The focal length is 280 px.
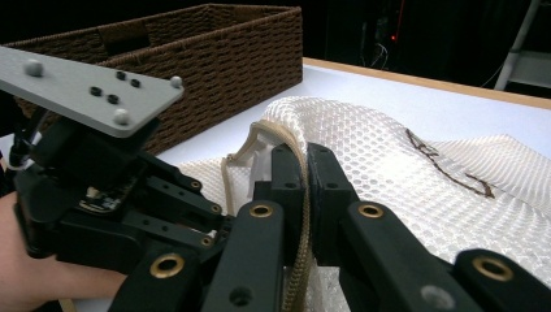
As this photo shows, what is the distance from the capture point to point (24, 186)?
0.12 m

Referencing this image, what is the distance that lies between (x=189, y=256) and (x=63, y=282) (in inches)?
4.53

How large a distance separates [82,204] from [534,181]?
12.75 inches

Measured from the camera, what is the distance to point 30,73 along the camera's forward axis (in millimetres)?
110

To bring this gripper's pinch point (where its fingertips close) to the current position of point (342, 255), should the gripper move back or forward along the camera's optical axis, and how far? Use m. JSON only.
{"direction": "back", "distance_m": 0.036}

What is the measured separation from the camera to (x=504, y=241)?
0.19 meters

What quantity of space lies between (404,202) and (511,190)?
102 millimetres

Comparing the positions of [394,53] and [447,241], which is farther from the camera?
[394,53]

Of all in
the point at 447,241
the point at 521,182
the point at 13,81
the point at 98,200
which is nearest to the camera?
the point at 13,81

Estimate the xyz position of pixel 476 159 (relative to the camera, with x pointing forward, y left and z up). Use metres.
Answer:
(0.264, -0.190, -0.002)

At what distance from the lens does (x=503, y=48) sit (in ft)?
4.51

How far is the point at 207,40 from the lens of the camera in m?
0.35

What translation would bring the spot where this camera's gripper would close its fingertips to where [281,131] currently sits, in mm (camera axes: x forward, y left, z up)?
(17, 6, 20)

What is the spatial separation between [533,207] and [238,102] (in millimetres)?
341

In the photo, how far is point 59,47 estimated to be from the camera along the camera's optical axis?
0.46 meters

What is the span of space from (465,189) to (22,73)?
27.7cm

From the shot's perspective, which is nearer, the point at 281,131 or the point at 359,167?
the point at 281,131

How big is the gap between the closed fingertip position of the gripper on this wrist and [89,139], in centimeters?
8.6

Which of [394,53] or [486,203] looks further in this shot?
[394,53]

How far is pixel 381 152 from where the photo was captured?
0.21m

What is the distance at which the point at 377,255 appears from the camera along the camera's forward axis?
0.184 feet

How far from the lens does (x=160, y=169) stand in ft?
0.59

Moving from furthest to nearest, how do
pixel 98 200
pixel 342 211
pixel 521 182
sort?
pixel 521 182 > pixel 98 200 > pixel 342 211

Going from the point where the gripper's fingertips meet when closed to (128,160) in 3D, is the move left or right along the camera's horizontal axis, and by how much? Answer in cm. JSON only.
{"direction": "left", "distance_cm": 7.6}

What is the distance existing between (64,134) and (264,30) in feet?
1.14

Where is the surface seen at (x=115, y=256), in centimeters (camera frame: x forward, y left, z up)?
(12.3, 7.0, -4.4)

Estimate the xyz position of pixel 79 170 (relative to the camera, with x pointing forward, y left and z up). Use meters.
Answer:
(0.118, 0.082, -0.006)
